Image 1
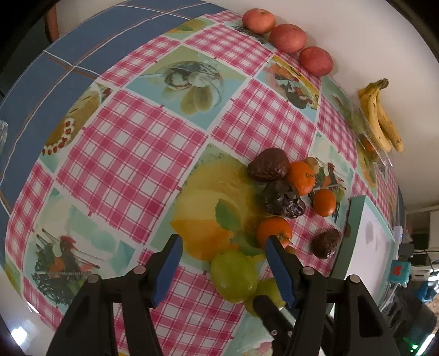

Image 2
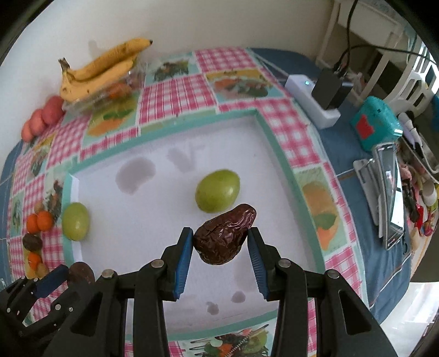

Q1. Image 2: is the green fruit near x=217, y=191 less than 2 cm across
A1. no

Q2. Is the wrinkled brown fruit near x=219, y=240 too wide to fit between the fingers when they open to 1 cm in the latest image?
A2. yes

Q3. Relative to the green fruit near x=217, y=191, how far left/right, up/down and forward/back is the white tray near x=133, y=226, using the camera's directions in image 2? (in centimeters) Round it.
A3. left by 10 cm, down by 4 cm, forward by 2 cm

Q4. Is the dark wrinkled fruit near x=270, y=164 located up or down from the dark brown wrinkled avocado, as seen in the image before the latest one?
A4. up

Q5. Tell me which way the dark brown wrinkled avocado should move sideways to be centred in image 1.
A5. left

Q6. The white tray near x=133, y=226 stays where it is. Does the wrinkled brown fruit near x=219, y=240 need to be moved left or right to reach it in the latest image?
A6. left

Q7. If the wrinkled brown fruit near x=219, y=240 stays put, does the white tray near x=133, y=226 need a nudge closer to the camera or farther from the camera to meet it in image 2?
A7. closer

